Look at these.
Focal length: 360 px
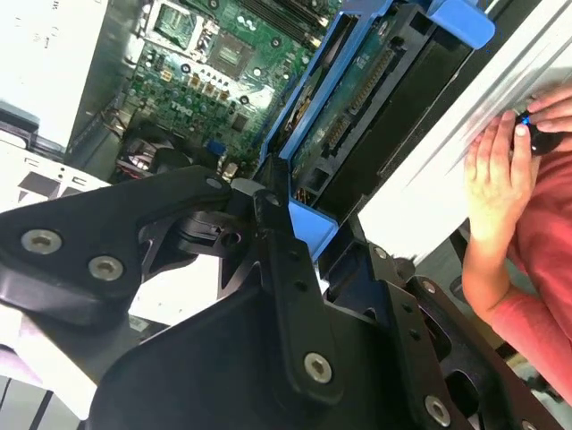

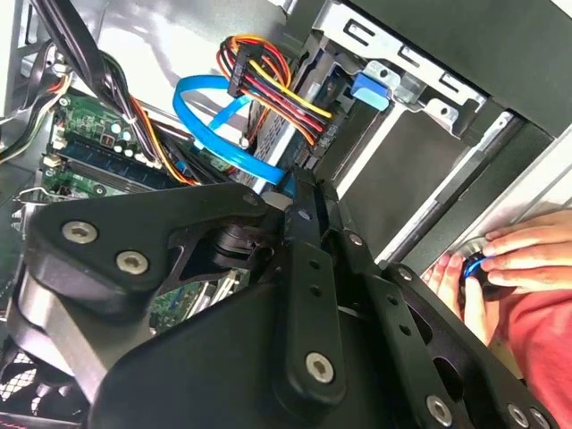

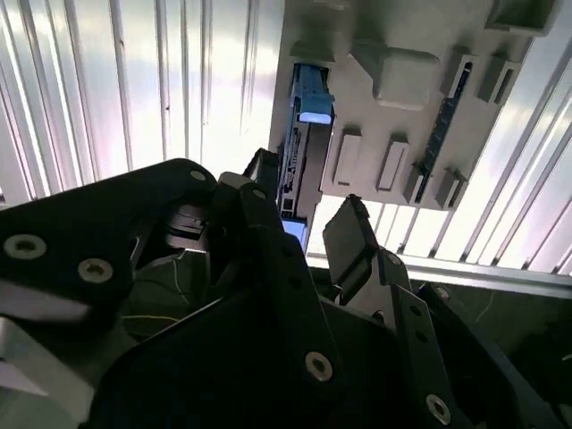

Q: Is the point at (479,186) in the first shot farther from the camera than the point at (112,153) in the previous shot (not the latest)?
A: Yep.
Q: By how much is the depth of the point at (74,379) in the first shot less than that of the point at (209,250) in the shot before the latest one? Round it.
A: 0.05 meters.
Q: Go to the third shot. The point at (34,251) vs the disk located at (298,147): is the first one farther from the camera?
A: Nope.
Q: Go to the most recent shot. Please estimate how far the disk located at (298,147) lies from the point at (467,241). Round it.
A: 0.31 meters.
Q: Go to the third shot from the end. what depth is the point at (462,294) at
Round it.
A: 0.80 meters.
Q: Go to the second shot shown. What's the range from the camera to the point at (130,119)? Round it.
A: 0.24 meters.
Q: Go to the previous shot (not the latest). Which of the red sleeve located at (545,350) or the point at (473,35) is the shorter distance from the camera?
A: The point at (473,35).
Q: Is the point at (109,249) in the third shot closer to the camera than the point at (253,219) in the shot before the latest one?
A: Yep.
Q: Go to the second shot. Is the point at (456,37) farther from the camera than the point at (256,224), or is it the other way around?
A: The point at (456,37).
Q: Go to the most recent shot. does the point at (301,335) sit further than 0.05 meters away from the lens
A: Yep.
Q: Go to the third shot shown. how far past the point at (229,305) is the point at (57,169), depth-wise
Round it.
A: 0.32 meters.
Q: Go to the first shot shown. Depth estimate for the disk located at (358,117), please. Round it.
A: 0.12 meters.
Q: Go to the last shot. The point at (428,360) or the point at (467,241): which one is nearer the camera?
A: The point at (428,360).
